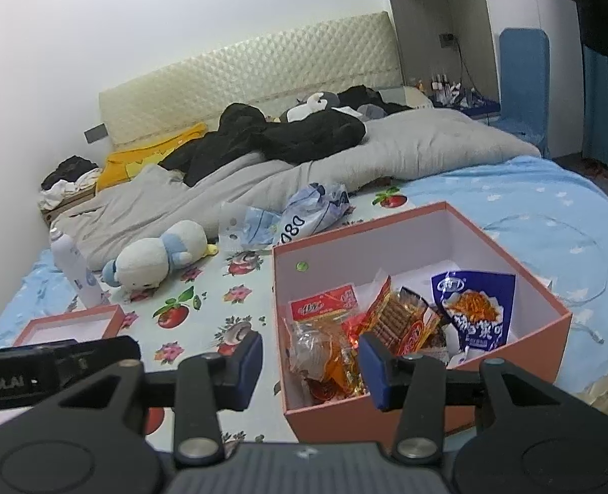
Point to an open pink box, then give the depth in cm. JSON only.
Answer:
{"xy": [535, 338], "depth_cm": 30.4}

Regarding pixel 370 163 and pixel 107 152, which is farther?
pixel 107 152

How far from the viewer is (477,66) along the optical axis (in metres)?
1.833

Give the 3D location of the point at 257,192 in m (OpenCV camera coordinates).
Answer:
(-0.120, -0.140, 0.949)

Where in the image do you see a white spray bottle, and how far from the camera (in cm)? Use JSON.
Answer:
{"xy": [74, 267], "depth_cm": 69.7}

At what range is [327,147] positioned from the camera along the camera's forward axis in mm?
1073

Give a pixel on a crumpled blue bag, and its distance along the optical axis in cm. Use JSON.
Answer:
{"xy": [298, 217], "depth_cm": 81.7}

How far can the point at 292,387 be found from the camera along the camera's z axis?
378 millimetres

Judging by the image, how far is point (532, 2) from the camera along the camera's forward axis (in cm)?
145.4

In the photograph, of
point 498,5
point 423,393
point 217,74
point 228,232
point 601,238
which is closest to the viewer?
point 423,393

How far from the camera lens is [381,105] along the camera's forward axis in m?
1.629

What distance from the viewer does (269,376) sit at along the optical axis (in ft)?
1.685

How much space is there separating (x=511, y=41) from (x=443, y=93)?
0.619m

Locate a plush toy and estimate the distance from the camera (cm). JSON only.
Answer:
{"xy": [157, 255], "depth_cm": 77.7}

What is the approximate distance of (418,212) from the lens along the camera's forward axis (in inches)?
23.79

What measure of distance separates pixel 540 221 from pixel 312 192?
0.506 metres

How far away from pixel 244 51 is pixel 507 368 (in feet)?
7.291

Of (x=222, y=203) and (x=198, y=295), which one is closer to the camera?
(x=198, y=295)

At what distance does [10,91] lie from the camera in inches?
62.41

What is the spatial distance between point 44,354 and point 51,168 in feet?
8.277

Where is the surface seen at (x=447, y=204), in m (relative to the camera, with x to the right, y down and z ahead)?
(0.242, -0.073, 0.597)
